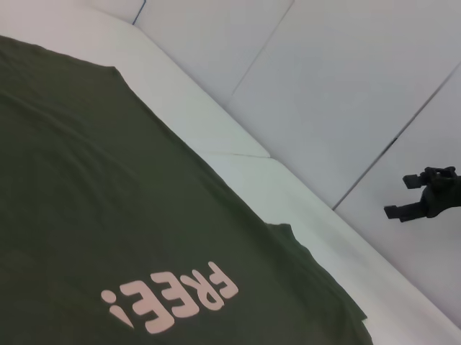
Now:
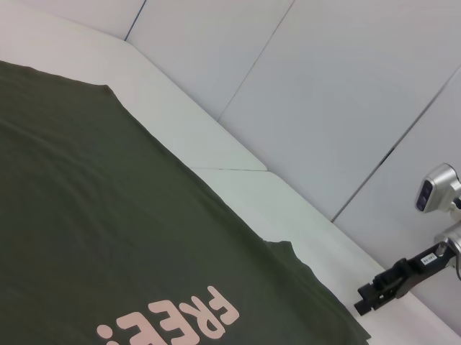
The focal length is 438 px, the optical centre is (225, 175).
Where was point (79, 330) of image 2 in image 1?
[84, 293]
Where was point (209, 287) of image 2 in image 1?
[209, 263]
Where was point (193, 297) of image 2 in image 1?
[194, 271]
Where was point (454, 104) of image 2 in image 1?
[458, 95]
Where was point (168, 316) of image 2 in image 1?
[169, 286]
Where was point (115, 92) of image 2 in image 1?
[122, 74]
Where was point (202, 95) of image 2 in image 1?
[208, 81]
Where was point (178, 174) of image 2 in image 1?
[183, 155]
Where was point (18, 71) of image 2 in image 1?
[27, 49]
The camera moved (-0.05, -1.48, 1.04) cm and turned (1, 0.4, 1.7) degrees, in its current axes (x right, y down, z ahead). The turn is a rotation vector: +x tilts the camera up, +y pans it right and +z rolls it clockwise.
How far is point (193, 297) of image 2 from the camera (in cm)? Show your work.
Same point in image 1: (194, 271)
Lens distortion: small
With the camera's turn undone = (194, 271) rotated by (-1, -0.4, -1.7) degrees = (194, 280)
Shift in y = 280 - 297 = -17 px
Pixels from centre = 280 - 175 = 105 px
Depth = (focal length * move down - pixels from centre * move ahead) / shift = (438 * (-1.48) - 105 * 1.04) / (-17) = (-648.24 - 109.2) / (-17) = -757.44 / (-17) = 44.6 cm
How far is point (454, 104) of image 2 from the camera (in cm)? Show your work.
Same point in image 1: (458, 95)
Lens distortion: small
With the camera's turn undone = (458, 95) rotated by (-1, -0.4, -1.7) degrees = (451, 96)
Shift in y = 96 - 104 = -8 px, too small to triangulate
Estimated depth ≈ 81.5 cm
